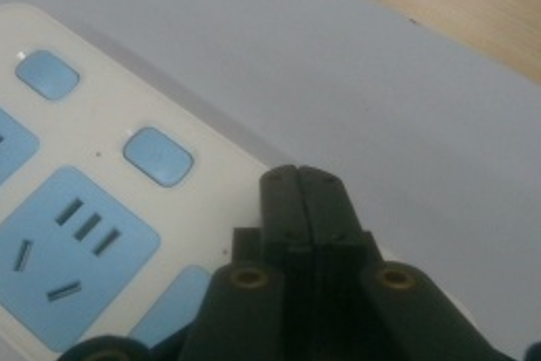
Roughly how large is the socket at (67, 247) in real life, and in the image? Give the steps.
Physical size ~ 3.4 cm
Edge pixels: (9, 312), (113, 198)
Size in pixels = sqrt((113 - 9)**2 + (312 - 198)**2) = 154 px
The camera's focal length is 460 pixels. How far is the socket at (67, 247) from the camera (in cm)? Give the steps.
Distance = focal length * physical size / size in pixels = 460 * 3.4 / 154 = 10.2 cm
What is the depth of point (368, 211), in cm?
14.8
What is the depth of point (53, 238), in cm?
11.0
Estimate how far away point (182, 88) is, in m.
0.165
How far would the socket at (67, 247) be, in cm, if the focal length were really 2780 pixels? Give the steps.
Distance = focal length * physical size / size in pixels = 2780 * 3.4 / 154 = 61.4 cm
